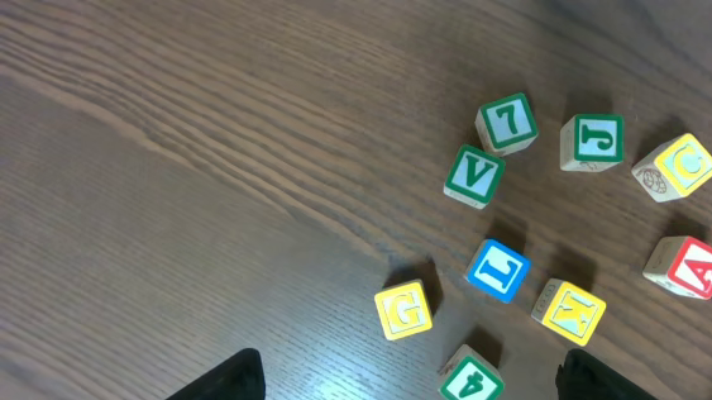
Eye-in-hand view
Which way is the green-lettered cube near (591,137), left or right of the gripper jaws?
Right.
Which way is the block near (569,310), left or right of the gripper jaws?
Right.
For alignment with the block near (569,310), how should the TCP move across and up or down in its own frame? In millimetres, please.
Right 99 millimetres, then down 82 millimetres.
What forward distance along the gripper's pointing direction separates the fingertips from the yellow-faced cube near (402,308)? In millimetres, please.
137 millimetres.
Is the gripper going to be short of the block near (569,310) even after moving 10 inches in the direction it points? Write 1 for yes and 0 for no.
0
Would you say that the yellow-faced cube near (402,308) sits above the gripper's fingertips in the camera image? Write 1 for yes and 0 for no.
1.
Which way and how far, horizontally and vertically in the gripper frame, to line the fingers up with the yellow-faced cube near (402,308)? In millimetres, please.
Left 2 millimetres, then down 85 millimetres.
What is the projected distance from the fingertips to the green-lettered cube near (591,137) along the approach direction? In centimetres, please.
18.3 centimetres.
